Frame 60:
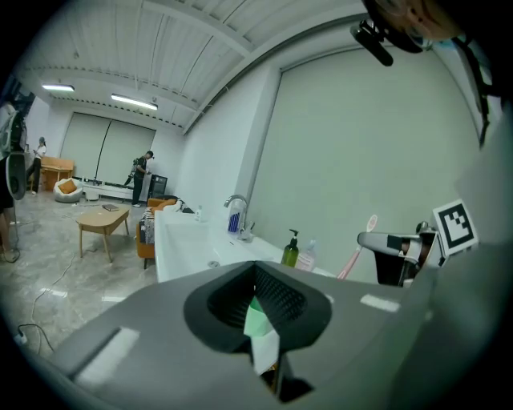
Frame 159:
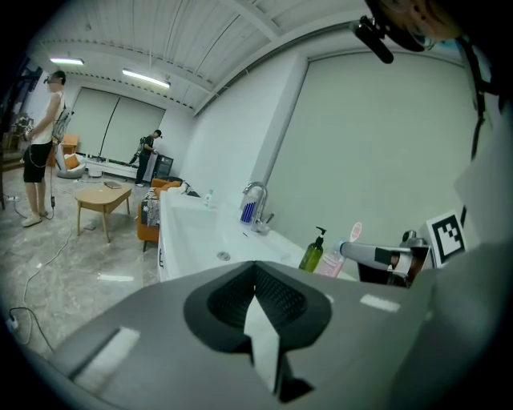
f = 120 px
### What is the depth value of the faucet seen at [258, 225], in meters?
0.587

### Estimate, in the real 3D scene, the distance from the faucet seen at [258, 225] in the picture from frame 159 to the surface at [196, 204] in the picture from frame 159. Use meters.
0.466

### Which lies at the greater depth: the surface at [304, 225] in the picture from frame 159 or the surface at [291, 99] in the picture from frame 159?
surface at [291, 99] in the picture from frame 159

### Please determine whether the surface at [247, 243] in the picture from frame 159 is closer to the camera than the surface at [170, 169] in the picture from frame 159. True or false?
true

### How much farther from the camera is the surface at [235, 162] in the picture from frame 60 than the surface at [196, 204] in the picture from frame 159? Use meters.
0.197

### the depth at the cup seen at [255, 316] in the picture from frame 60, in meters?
0.238

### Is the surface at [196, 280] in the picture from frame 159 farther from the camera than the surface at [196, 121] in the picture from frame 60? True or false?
false

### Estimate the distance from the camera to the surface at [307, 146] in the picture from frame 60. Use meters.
0.719

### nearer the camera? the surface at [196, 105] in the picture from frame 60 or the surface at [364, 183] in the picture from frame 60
surface at [364, 183] in the picture from frame 60

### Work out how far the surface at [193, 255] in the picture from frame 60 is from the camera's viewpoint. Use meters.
0.628

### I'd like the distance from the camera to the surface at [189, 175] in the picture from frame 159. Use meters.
2.223

